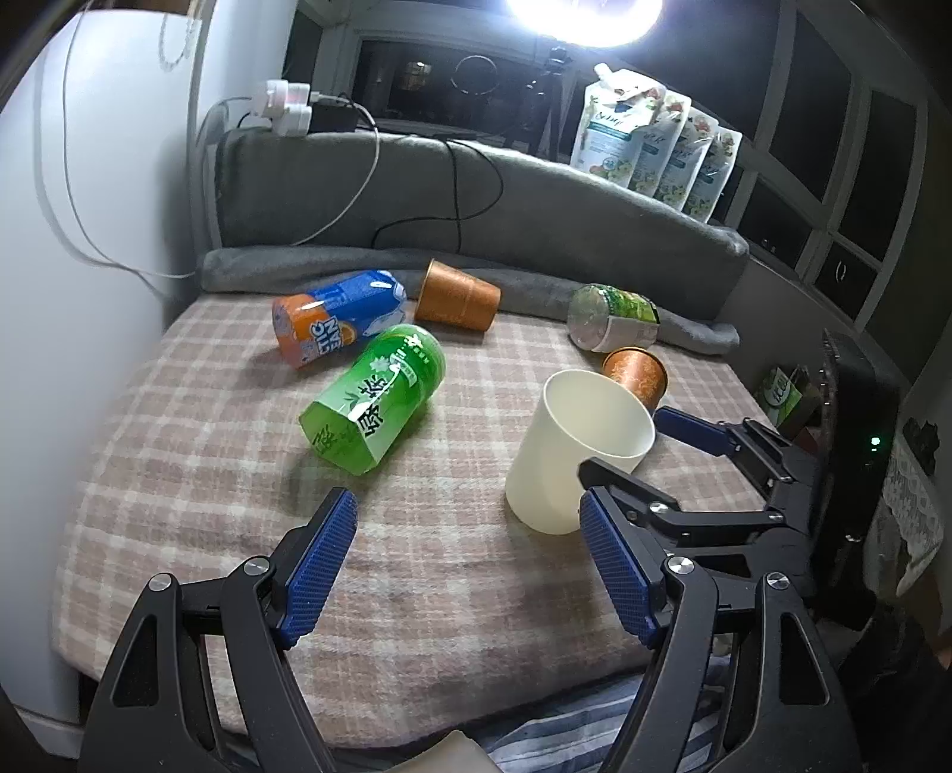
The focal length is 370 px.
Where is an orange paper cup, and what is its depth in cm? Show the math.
Position in the image: (454, 296)
Edge pixels: (421, 287), (495, 314)
Size in the image = sqrt((495 - 421)**2 + (314 - 287)**2) = 79 px
True size ~ 8.3 cm
Depth = focal length * true size / size in the image = 370 * 8.3 / 79 = 38.9 cm
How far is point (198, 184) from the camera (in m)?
0.321
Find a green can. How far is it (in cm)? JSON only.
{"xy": [355, 420], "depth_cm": 20.3}
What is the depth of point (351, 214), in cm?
39.9
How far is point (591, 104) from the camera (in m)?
0.433
